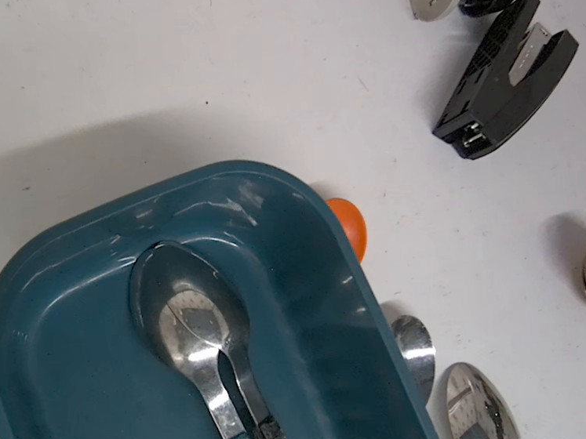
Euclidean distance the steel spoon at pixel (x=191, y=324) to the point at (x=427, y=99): 21.6 centimetres
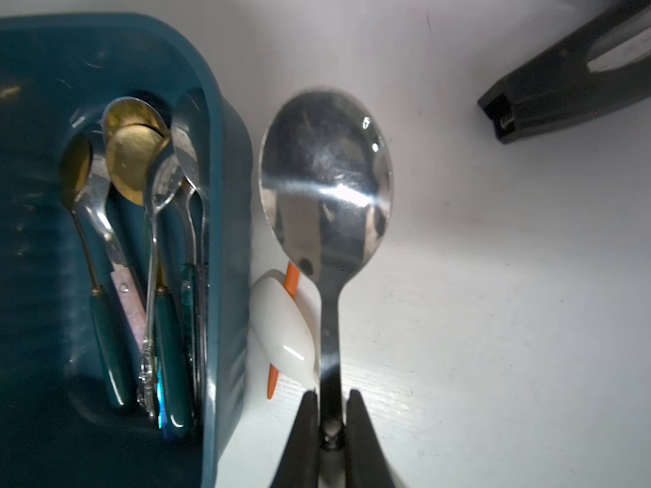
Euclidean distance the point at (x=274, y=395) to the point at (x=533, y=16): 26.8 centimetres
